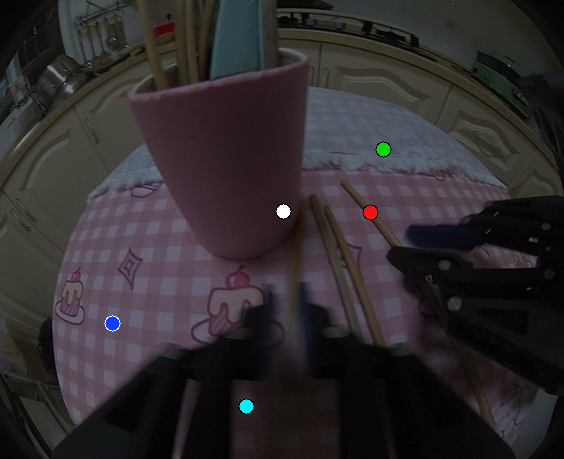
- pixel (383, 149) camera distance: 20.2 centimetres.
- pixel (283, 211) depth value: 11.8 centimetres.
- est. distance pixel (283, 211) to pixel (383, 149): 15.7 centimetres.
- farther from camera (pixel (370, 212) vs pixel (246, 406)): Pixel (370, 212).
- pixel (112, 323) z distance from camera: 11.0 centimetres.
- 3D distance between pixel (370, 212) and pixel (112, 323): 21.1 centimetres.
